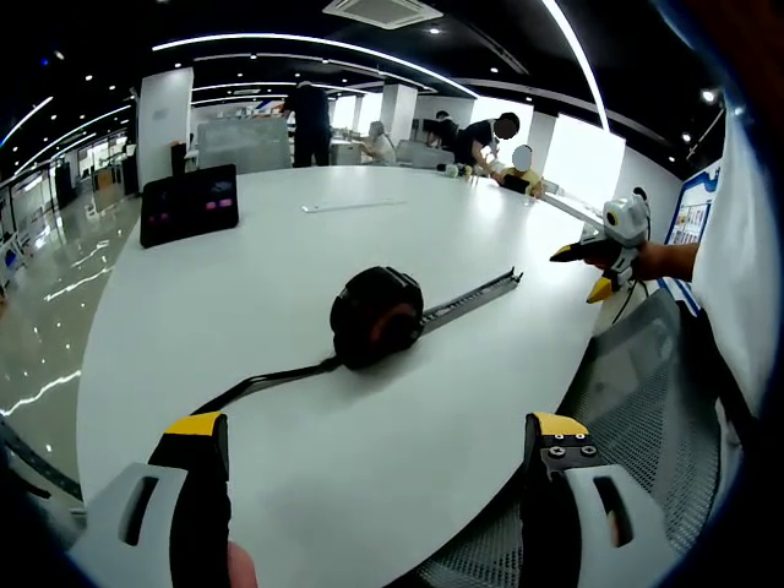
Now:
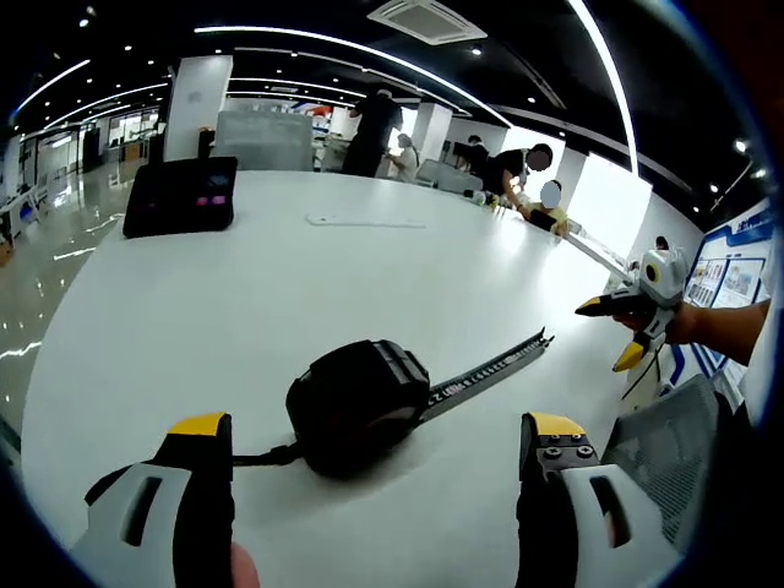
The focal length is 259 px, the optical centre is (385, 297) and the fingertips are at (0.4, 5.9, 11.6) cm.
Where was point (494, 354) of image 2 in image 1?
[472, 288]
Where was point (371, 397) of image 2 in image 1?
[384, 299]
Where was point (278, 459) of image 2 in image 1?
[327, 368]
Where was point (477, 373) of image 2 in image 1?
[459, 300]
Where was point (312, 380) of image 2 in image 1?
[348, 295]
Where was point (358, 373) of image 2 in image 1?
[374, 285]
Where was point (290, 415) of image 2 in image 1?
[333, 329]
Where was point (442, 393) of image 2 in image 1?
[435, 314]
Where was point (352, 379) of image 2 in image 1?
[372, 287]
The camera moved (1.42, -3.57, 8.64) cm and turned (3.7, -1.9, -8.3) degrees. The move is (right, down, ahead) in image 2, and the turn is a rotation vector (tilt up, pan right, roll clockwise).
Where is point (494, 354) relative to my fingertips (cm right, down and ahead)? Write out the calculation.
Same point in image 1: (472, 288)
Lens distortion: too large to triangulate
Estimated depth ≈ 29.5 cm
Right of the camera ≈ 13.4 cm
Down from the camera ≈ 7.0 cm
From the fingertips = (right, down, depth) − fingertips = (13.4, 7.0, 29.5) − (0.4, 5.9, 11.6) = (13.0, 1.1, 17.9) cm
Would closing now pinch that exact spot? no
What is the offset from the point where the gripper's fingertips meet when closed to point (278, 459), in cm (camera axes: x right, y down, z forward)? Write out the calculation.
Same point in image 1: (327, 368)
Lens distortion: too large to triangulate
Estimated depth ≈ 13.8 cm
Right of the camera ≈ -7.2 cm
Down from the camera ≈ 10.9 cm
From the fingertips = (right, down, depth) − fingertips = (-7.2, 10.9, 13.8) − (0.4, 5.9, 11.6) = (-7.6, 5.0, 2.2) cm
Would closing now pinch that exact spot? no
